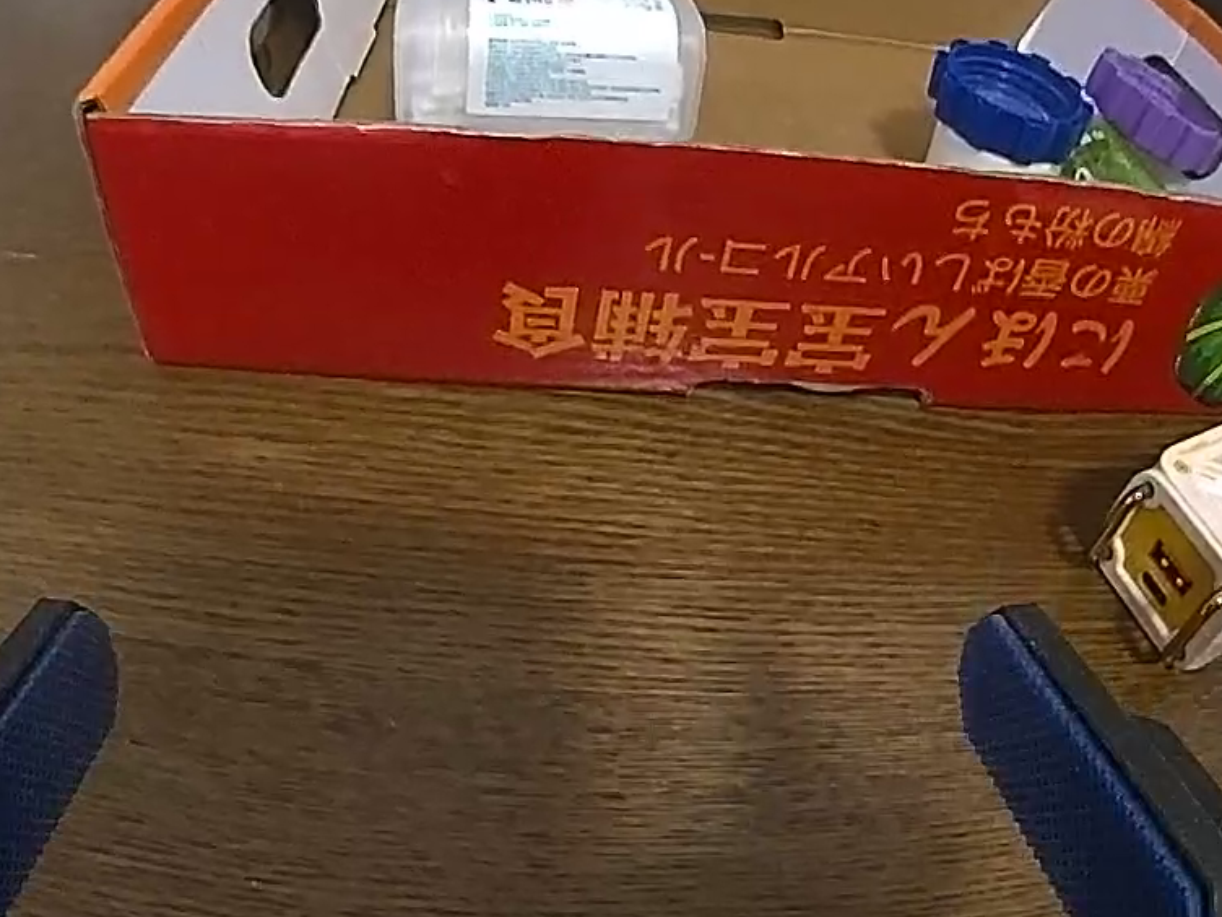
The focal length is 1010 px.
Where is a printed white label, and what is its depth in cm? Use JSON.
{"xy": [563, 34], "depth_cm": 25.2}
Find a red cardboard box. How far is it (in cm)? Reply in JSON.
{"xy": [283, 226], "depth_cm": 20.2}
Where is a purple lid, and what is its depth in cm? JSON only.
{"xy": [1141, 101], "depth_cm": 27.0}
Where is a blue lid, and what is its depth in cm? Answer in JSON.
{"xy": [1006, 101], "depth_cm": 27.5}
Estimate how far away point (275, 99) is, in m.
0.28
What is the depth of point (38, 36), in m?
0.39
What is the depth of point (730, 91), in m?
0.35
